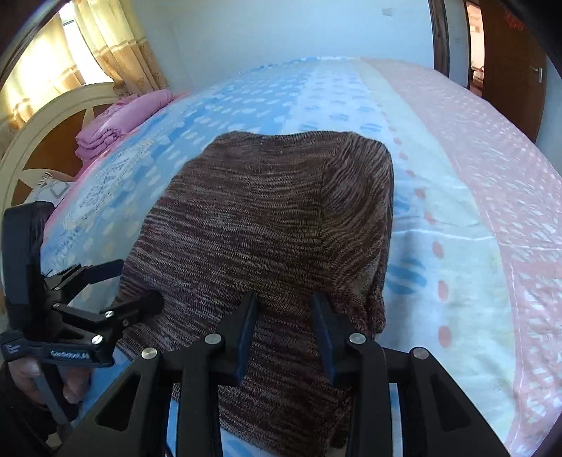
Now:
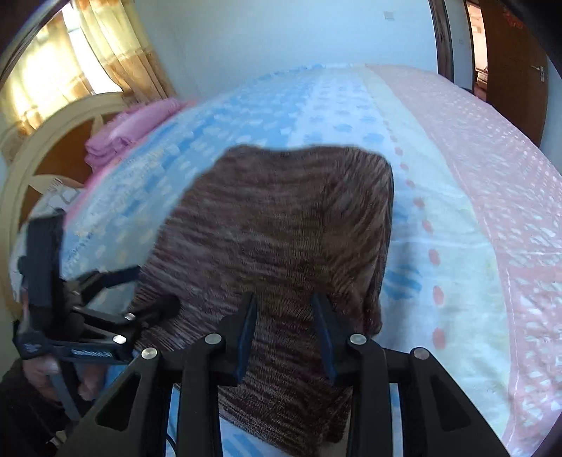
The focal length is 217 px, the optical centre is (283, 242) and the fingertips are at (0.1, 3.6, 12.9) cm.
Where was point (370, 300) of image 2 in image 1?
[372, 298]
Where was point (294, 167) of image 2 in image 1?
[289, 154]
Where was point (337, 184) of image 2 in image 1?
[336, 171]
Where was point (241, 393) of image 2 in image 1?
[235, 397]
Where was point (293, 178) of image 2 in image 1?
[289, 165]
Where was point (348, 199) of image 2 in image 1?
[348, 188]
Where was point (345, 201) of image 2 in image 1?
[344, 189]
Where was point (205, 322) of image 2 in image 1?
[194, 320]
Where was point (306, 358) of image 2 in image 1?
[309, 358]
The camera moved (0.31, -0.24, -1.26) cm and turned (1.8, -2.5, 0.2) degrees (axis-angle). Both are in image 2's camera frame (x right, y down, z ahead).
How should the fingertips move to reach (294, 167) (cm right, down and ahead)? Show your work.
In image 1: (289, 154)
Lens distortion: small
Corrected for the turn = (289, 154) rotated by (-1.8, 2.5, -0.2) degrees = (298, 162)
Parallax in y = 162 - 167 = -5 px, too small to triangulate
Depth ≈ 20.7 cm
Right of the camera ≈ 1.1 cm
Down from the camera ≈ -7.4 cm
From the fingertips = (right, down, depth) - fingertips = (1.1, -7.4, 20.7) - (0.1, 3.6, 12.9) = (1.0, -11.0, 7.8) cm
Would closing now pinch that exact spot? no
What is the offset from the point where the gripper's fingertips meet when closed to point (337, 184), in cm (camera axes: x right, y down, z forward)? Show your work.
In image 1: (336, 171)
Lens distortion: small
Corrected for the turn = (336, 171) rotated by (-1.8, 2.5, -0.2) degrees = (345, 177)
Parallax in x = 345 - 337 = 8 px, too small to triangulate
Depth ≈ 17.2 cm
Right of the camera ≈ 4.5 cm
Down from the camera ≈ -4.8 cm
From the fingertips = (right, down, depth) - fingertips = (4.5, -4.8, 17.2) - (0.1, 3.6, 12.9) = (4.4, -8.4, 4.3) cm
Would closing now pinch that exact spot? no
